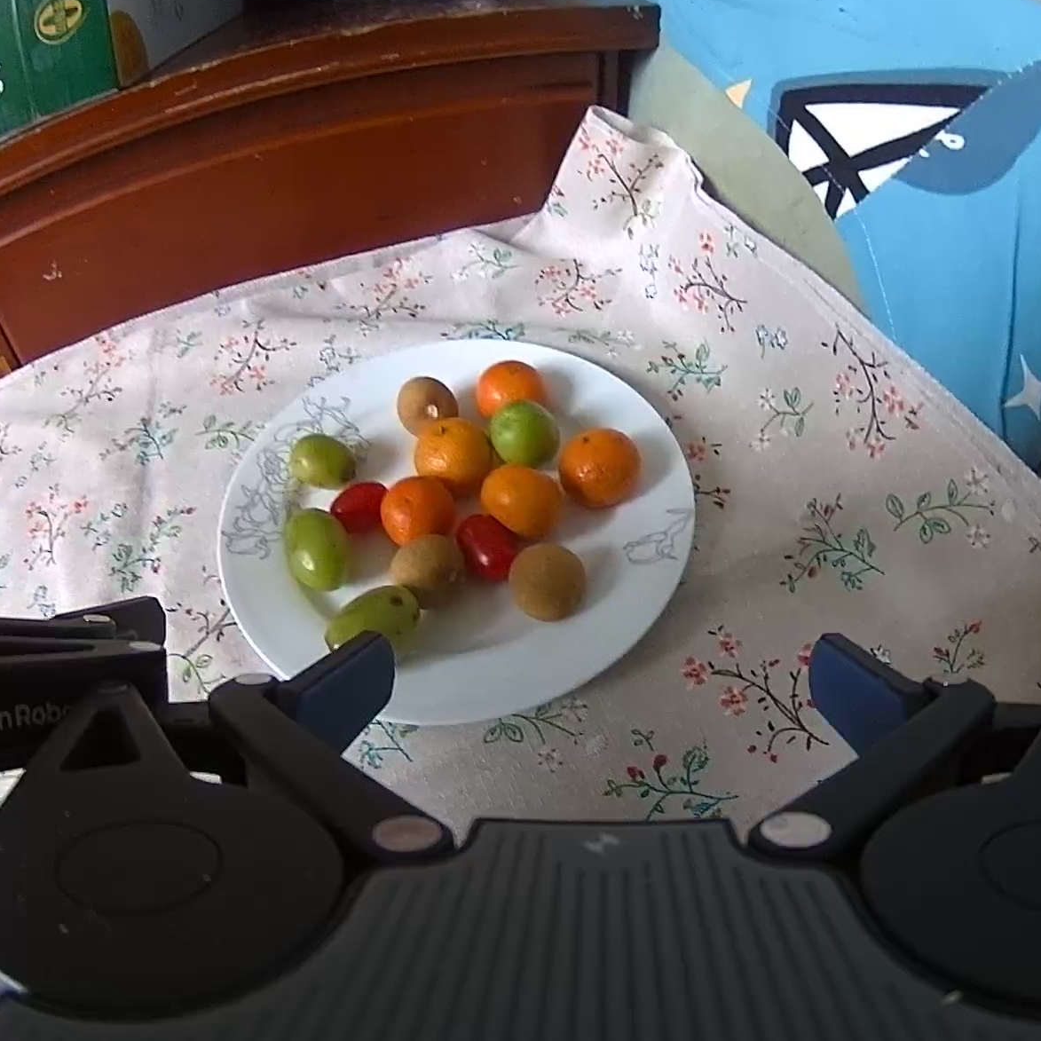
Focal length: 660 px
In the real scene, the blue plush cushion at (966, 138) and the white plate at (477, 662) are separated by 24.8 cm, point to point.
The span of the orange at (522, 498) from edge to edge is 3.2 cm.
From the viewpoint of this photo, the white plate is 22.9 cm away.
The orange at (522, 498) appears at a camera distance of 25.1 cm.
